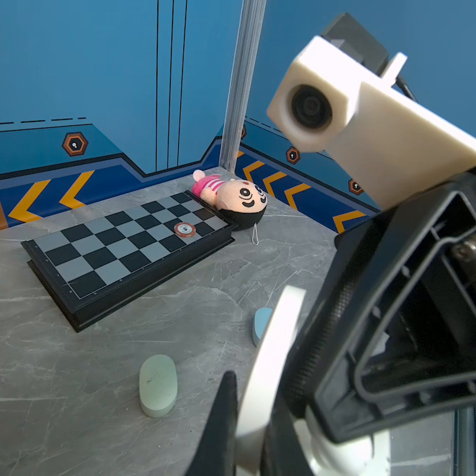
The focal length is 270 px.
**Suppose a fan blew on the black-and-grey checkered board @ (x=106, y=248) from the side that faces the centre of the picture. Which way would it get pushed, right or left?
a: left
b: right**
a: left

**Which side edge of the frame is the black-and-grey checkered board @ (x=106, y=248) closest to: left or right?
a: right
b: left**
b: left

